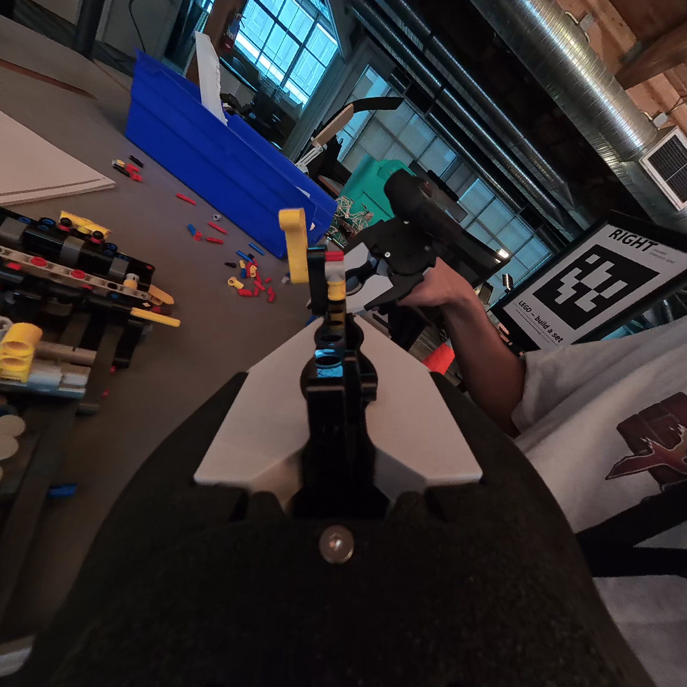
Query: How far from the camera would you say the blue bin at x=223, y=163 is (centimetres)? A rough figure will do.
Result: 39 cm.
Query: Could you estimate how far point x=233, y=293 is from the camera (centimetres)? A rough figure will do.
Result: 30 cm.
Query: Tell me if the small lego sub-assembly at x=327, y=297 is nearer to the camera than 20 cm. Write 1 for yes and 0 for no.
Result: 1
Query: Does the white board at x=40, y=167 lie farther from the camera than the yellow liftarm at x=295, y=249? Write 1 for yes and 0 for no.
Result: 1
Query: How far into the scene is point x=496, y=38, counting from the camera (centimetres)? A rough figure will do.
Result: 369 cm.
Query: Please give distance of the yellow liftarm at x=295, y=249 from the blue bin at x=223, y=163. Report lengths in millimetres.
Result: 372 mm.
